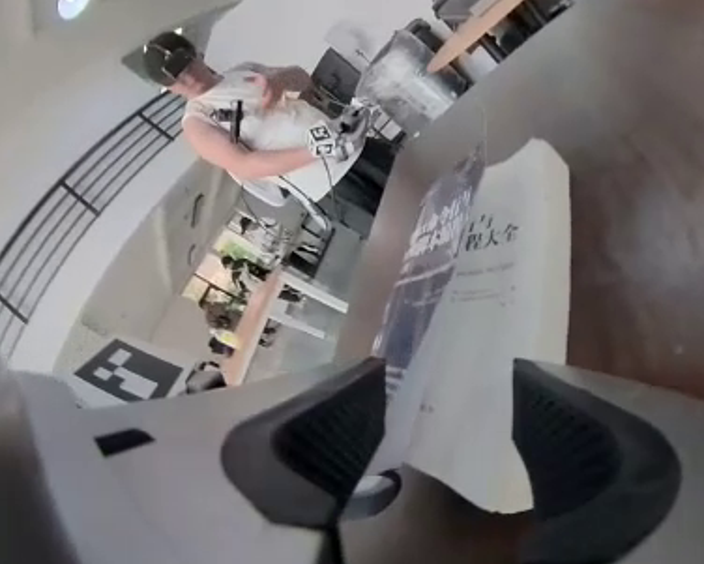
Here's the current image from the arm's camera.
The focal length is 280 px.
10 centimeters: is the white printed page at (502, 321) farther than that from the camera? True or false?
True
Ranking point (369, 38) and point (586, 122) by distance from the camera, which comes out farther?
point (369, 38)
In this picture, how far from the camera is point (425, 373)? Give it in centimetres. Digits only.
20.7
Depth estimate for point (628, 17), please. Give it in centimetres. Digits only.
14.1
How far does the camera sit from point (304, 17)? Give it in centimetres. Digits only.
300.8
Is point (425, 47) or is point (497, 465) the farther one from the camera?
point (425, 47)
